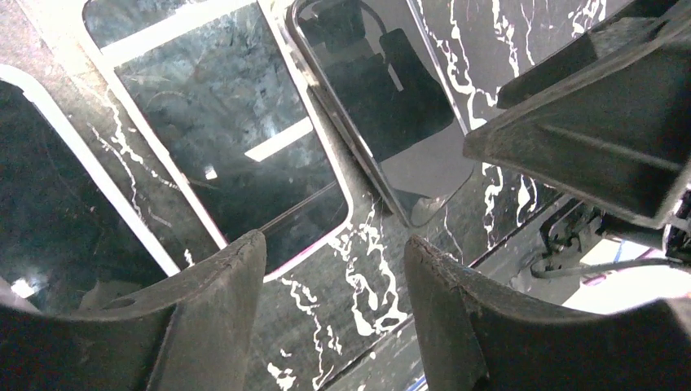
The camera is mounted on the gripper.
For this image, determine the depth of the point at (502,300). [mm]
about 78 mm
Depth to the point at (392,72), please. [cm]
about 21.0 cm
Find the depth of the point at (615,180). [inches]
about 5.4 in
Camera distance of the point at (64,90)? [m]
about 0.143 m
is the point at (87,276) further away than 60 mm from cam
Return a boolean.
true
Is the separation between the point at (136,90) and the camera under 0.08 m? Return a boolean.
false
